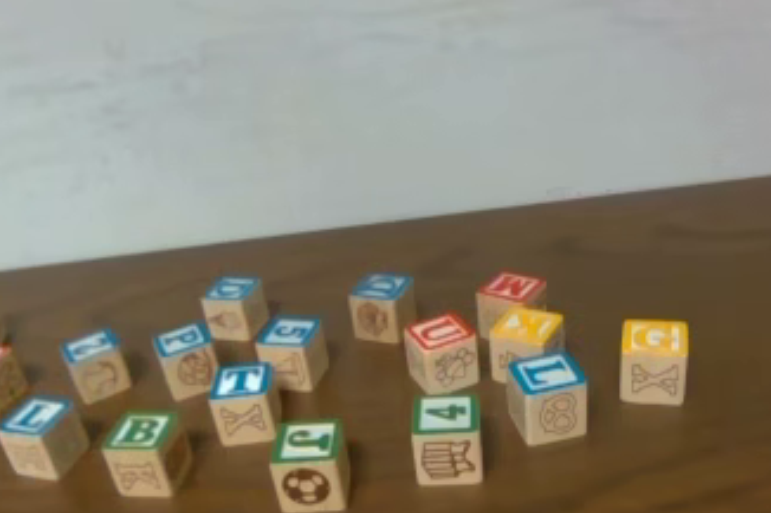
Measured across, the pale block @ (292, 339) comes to 40 mm.
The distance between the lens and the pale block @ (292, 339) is 421 mm.
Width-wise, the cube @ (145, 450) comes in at 41 mm.
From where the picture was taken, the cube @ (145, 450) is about 358 mm away.
